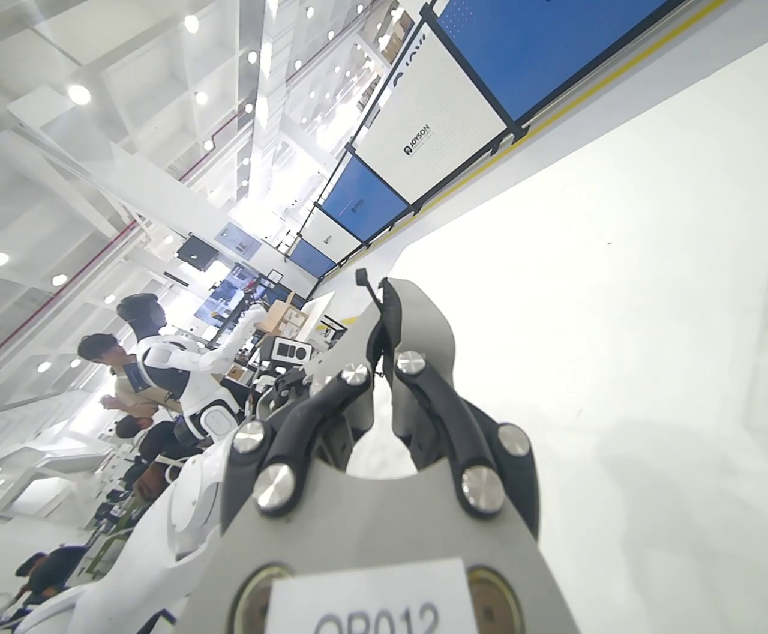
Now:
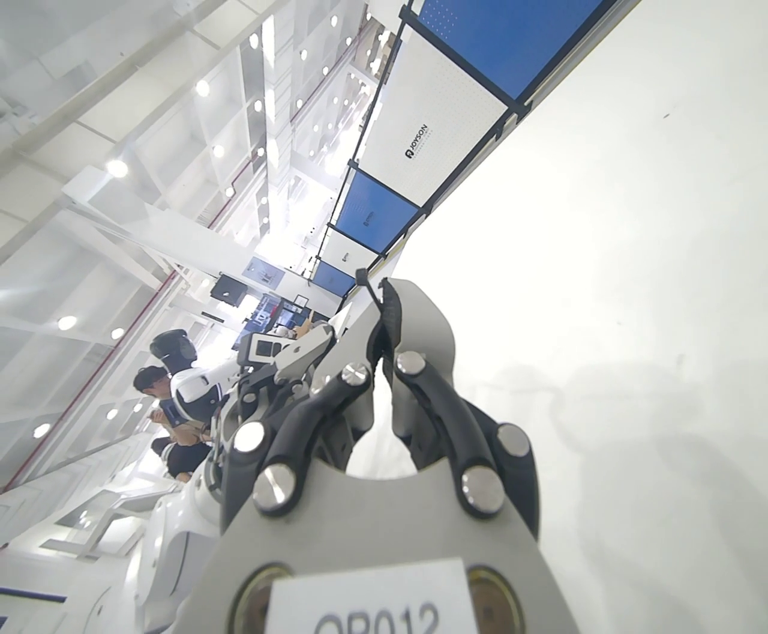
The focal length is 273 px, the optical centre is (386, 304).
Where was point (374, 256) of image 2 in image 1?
[357, 243]
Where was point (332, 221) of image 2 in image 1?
[320, 200]
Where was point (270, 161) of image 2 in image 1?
[258, 121]
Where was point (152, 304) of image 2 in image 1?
[105, 253]
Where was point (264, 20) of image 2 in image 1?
out of view
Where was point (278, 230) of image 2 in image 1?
[256, 196]
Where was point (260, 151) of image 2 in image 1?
[248, 107]
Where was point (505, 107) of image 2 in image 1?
[504, 125]
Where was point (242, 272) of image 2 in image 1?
[214, 236]
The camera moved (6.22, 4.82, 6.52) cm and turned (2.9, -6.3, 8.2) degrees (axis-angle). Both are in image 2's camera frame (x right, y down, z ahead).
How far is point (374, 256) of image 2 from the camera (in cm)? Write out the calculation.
In image 1: (357, 243)
Lens distortion: small
With the camera's turn undone = (357, 243) rotated by (-2.9, 6.3, -8.2) degrees = (380, 260)
Parallax in x = 380 − 374 = 6 px, too small to triangulate
Depth by eye ≈ 417.7 cm
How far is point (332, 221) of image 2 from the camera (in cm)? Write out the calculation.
In image 1: (320, 200)
Lens distortion: small
With the camera's turn undone = (320, 200) rotated by (-2.9, 6.3, -8.2) degrees = (339, 226)
Parallax in x = 339 − 332 = 7 px, too small to triangulate
Depth by eye ≈ 377.3 cm
